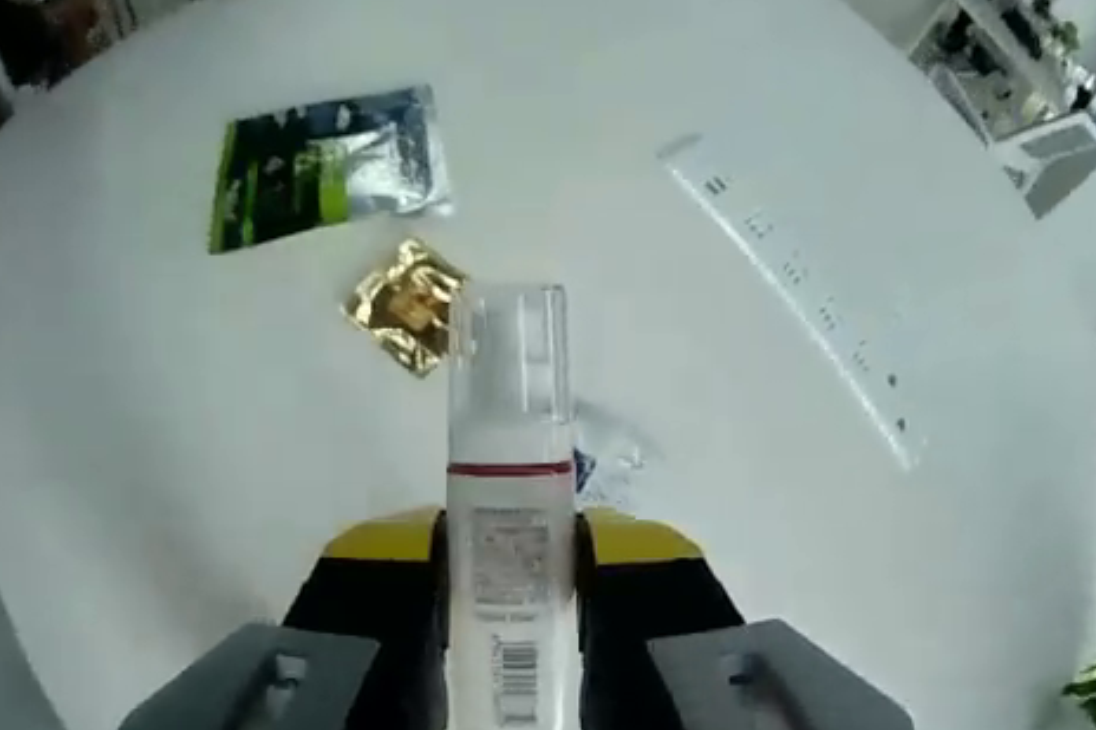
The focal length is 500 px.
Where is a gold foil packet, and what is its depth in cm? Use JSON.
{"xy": [405, 298], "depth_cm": 27.4}
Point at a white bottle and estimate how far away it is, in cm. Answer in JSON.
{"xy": [509, 357], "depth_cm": 11.1}
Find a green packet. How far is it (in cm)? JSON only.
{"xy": [336, 161], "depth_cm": 31.1}
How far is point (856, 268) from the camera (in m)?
0.330
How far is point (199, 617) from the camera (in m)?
0.182
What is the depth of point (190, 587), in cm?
18.9
